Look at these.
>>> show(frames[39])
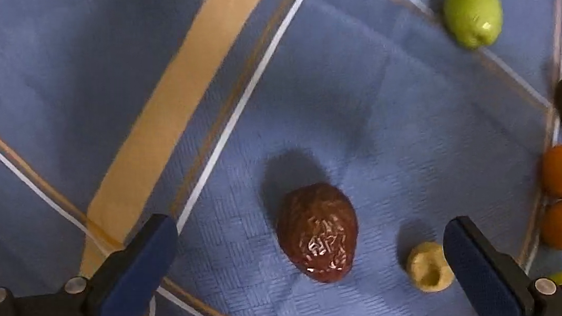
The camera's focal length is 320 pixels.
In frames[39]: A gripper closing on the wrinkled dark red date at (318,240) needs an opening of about 0.033 m.
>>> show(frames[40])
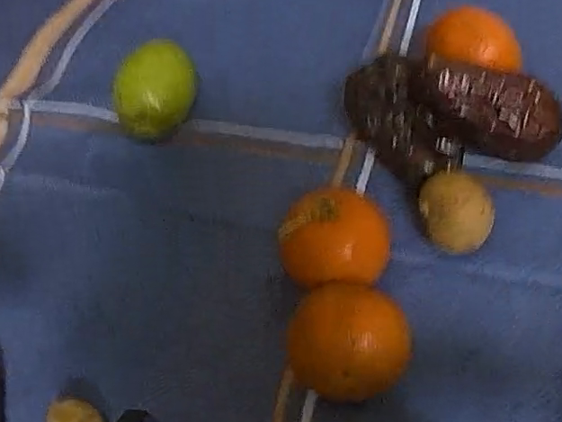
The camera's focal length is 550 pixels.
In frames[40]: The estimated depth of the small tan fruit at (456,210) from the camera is 0.166 m.
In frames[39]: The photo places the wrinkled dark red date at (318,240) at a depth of 0.119 m.
